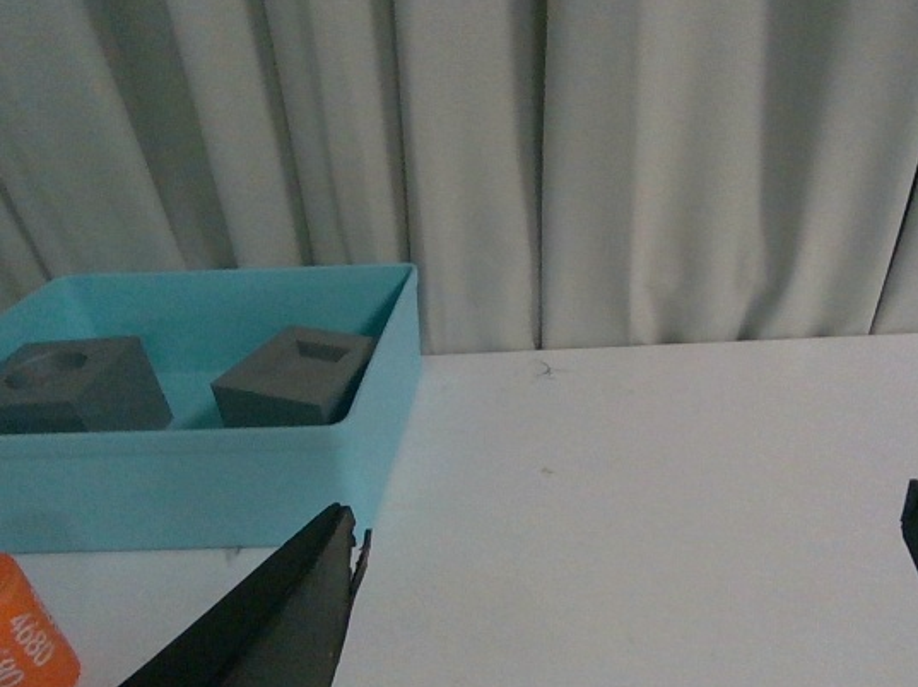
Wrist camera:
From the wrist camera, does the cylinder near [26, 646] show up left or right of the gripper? Left.
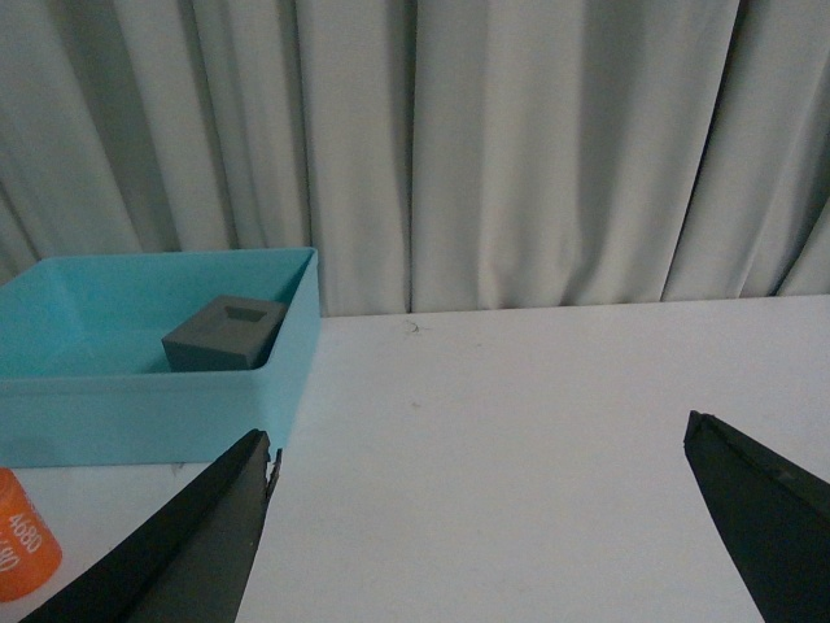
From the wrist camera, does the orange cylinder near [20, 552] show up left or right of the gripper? Left.
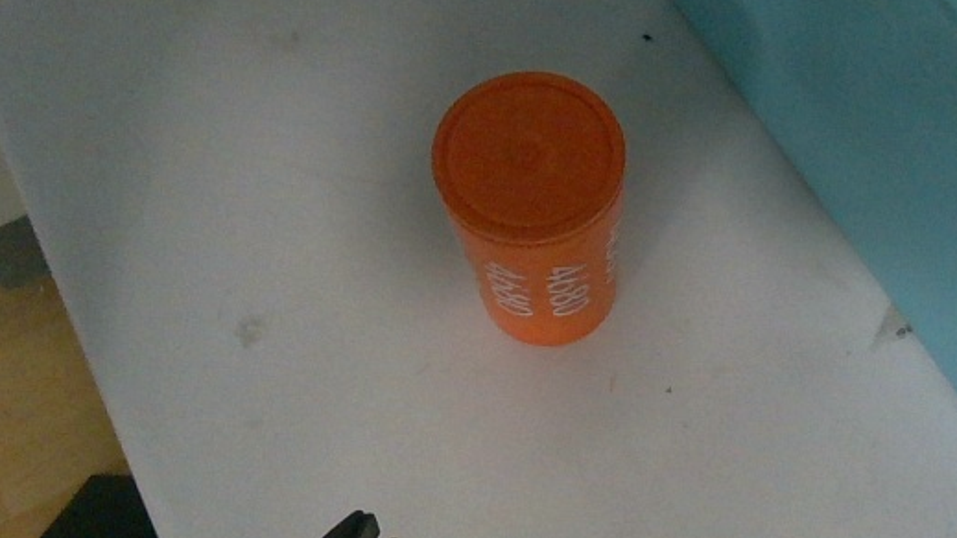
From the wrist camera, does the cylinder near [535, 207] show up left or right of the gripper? Left.
